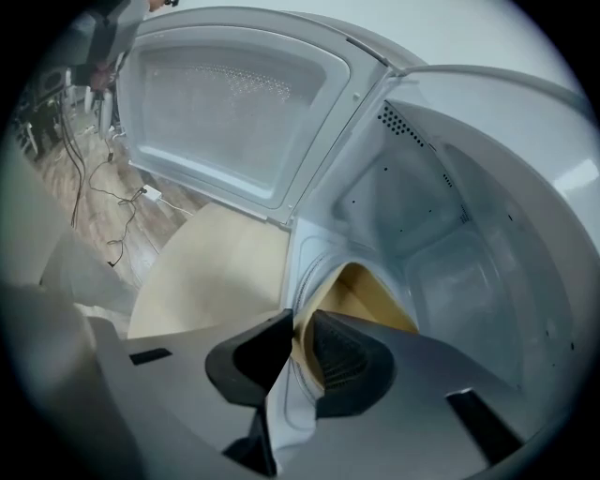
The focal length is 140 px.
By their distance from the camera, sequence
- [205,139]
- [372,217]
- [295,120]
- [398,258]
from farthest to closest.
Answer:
[398,258] → [372,217] → [205,139] → [295,120]

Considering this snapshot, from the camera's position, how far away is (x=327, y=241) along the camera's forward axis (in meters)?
0.218

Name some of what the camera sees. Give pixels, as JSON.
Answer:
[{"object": "yellow container", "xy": [375, 298]}]

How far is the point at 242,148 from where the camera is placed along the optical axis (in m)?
0.151

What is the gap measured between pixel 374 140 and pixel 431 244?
10.42 inches

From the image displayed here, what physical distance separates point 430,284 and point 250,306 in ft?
1.070

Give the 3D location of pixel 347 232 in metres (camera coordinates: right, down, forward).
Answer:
(0.080, -0.012, 0.240)

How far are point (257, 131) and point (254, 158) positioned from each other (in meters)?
0.035

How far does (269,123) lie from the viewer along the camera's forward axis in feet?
0.411

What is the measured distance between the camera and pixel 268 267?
0.669 ft

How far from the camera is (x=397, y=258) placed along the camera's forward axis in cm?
28.0

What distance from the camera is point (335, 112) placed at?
103 mm

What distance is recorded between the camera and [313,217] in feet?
0.691

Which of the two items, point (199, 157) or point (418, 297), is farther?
point (418, 297)

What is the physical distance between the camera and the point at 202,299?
148 millimetres

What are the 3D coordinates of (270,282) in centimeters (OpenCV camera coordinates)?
(-4.4, 6.1, 19.5)

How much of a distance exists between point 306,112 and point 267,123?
0.044m

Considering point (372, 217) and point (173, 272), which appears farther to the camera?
point (372, 217)
